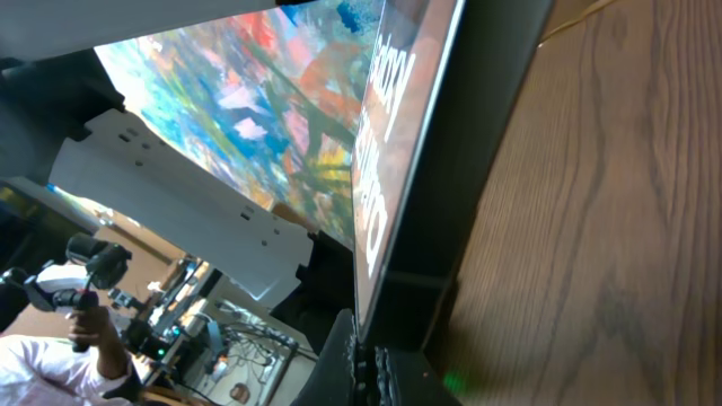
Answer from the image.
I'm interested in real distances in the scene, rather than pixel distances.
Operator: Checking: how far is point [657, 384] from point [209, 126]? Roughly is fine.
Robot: Somewhere around 1.4 meters.
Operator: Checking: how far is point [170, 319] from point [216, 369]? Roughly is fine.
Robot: Somewhere around 2.2 meters.
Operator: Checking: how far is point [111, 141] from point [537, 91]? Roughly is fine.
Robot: Somewhere around 0.5 meters.
